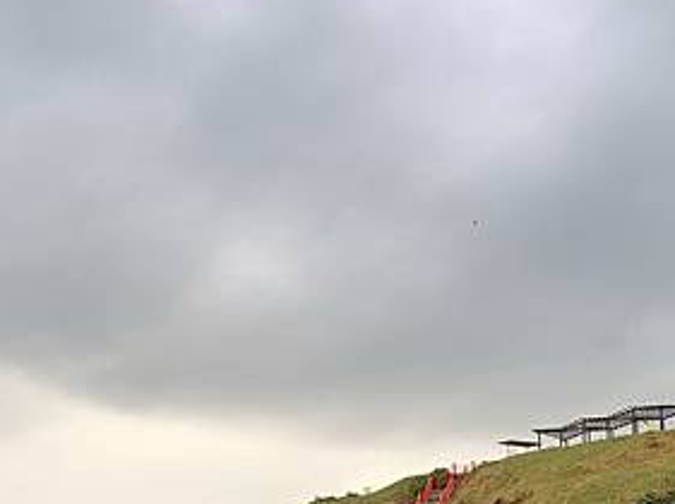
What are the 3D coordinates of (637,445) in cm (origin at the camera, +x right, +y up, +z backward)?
(838, -541, -2712)

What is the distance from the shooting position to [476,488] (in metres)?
28.3

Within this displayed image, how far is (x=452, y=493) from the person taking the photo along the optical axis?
29.2 metres

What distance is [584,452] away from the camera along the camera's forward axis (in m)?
28.2

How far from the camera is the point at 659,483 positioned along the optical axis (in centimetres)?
2102

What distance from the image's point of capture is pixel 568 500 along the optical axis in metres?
22.8

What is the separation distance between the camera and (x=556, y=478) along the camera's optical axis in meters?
25.9

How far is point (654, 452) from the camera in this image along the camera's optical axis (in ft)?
84.6

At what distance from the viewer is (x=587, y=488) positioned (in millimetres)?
23254

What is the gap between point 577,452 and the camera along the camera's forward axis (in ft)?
93.6
